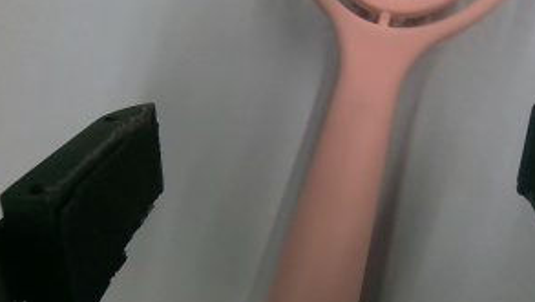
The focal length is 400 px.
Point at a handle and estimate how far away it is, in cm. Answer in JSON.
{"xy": [316, 286], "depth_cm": 11.8}
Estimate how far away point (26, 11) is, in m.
0.193
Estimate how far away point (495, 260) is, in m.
0.134
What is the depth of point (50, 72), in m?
0.187
